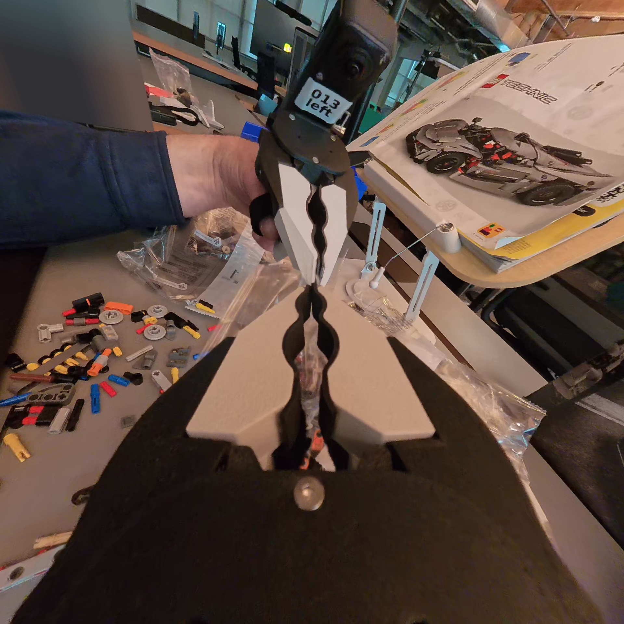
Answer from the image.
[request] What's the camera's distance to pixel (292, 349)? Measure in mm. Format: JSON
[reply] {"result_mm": 101}
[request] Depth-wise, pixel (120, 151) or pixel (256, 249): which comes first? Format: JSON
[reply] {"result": "pixel (120, 151)"}
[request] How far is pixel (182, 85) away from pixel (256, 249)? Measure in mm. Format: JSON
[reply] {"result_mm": 815}
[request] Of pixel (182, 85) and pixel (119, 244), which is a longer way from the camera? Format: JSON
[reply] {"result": "pixel (182, 85)"}
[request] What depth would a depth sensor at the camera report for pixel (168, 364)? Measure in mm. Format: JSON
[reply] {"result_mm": 244}
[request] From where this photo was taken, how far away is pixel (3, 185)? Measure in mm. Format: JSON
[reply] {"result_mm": 214}
